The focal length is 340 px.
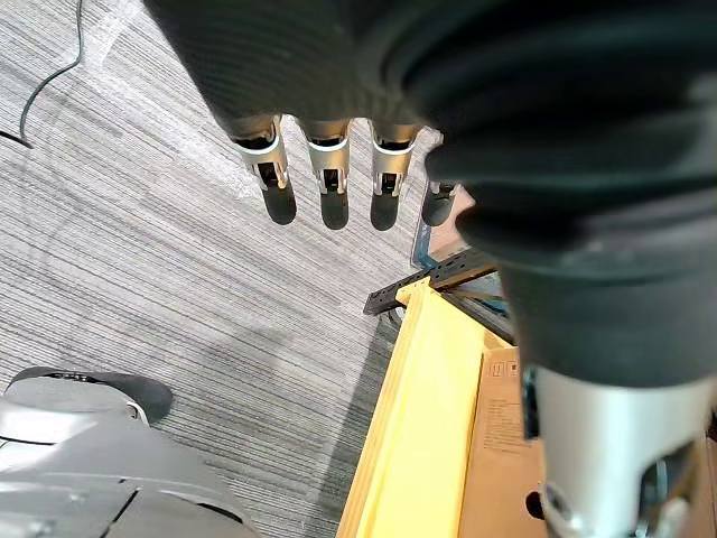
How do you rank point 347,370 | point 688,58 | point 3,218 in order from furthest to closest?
point 347,370, point 3,218, point 688,58

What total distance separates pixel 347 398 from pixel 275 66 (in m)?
0.67

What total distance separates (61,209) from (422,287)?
0.58m

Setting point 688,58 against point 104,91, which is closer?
point 688,58

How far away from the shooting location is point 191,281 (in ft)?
1.91

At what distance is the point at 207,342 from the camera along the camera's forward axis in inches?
22.71

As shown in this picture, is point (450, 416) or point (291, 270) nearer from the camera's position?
point (450, 416)

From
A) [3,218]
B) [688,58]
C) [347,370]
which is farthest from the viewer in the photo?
[347,370]

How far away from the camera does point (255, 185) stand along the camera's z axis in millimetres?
674

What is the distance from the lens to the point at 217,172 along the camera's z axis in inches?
25.34

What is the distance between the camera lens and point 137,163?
576 mm

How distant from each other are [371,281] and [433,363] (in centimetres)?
27.7

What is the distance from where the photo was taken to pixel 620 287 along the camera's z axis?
4.4 cm

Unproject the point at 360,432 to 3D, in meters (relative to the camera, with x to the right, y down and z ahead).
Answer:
(-0.016, 0.302, 0.676)

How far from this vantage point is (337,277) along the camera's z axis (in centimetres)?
72.5

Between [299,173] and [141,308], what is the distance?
399 mm

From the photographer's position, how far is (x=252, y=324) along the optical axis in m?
0.62

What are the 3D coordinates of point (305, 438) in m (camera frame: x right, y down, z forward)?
(-0.114, 0.287, 0.618)

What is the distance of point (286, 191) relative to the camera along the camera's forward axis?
158 mm

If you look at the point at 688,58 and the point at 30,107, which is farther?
the point at 30,107

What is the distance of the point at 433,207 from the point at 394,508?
441 mm

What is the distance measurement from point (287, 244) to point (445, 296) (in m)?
0.33

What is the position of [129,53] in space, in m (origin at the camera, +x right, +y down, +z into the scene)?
(-0.434, -0.413, 0.613)
